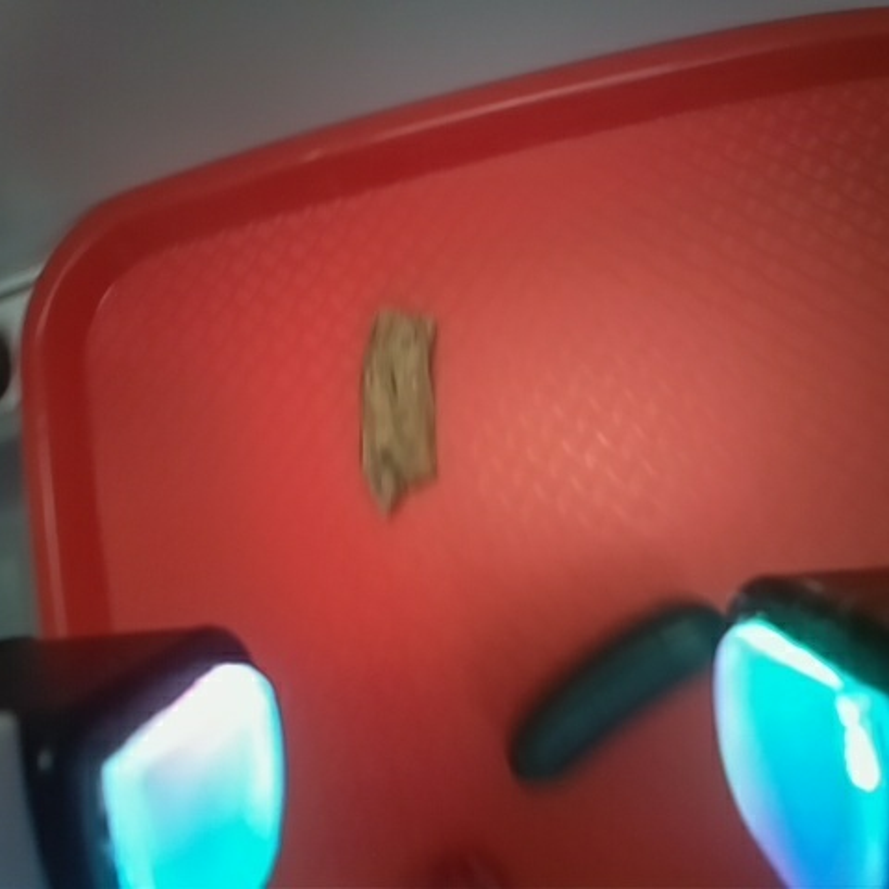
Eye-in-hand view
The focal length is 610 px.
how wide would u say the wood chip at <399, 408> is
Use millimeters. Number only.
23
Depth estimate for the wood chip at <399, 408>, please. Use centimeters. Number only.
19.2
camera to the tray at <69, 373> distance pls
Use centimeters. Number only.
21.1
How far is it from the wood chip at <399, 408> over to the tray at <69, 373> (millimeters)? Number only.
125
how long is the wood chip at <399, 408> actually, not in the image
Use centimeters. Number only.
6.3
